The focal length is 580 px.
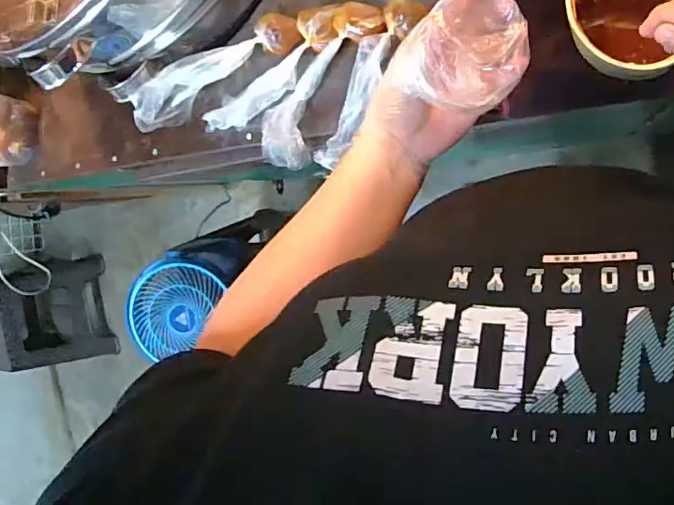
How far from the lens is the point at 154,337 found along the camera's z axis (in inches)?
38.99

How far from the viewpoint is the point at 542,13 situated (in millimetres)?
448

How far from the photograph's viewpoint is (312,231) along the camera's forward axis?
0.418 metres

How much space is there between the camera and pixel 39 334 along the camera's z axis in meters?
1.756

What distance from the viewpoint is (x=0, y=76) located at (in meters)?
0.656

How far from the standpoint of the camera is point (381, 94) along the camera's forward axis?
0.405 m

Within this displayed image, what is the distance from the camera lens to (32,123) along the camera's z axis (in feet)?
2.261

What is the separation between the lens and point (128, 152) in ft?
2.089
